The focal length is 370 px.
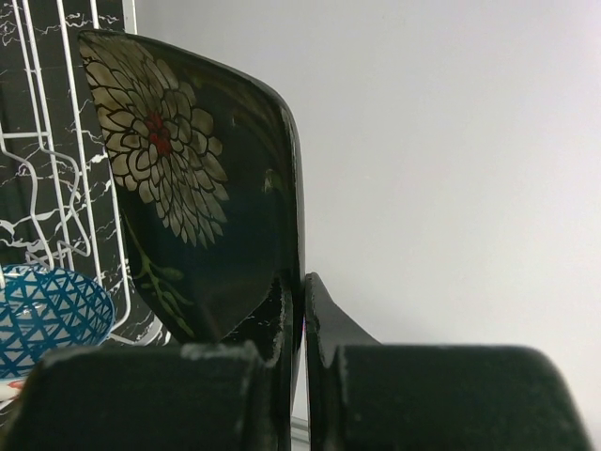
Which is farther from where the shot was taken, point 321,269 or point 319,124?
point 321,269

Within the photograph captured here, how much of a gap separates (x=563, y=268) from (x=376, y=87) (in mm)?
274

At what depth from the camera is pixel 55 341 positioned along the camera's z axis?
0.289m

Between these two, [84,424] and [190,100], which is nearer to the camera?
[84,424]

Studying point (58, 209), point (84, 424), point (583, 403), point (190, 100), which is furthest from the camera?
point (583, 403)

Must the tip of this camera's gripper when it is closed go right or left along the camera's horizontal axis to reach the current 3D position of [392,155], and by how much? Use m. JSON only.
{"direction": "right", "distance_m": 0.096}

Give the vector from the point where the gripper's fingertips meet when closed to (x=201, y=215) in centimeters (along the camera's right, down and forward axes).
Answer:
(-4.4, -2.6, 1.3)

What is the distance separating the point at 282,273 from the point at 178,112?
0.077m

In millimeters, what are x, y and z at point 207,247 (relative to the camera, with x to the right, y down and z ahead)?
(-44, 8, 168)

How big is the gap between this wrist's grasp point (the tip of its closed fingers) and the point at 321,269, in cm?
34.3

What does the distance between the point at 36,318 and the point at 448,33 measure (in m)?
0.429

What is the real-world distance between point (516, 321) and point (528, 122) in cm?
23.3

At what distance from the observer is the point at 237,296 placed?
0.169 meters

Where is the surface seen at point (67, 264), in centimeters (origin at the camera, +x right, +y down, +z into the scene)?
(-25.0, 3.7, 38.4)

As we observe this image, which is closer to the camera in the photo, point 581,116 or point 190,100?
point 190,100

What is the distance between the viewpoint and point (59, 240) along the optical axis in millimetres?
372

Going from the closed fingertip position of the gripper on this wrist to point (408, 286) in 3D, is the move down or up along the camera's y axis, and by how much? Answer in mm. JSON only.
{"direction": "down", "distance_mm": 51}

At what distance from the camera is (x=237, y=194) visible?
14.8cm

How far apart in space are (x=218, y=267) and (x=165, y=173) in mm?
48

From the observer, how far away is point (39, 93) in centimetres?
33.4

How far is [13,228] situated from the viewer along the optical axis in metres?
0.328

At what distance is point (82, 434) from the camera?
0.095 ft

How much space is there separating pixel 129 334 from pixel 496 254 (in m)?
0.470

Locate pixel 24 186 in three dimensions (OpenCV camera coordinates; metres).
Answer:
(-0.255, -0.039, 0.332)

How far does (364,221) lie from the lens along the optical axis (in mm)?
437

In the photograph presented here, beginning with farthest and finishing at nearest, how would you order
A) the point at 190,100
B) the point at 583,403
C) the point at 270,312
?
the point at 583,403 → the point at 190,100 → the point at 270,312

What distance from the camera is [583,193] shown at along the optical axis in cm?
34.7
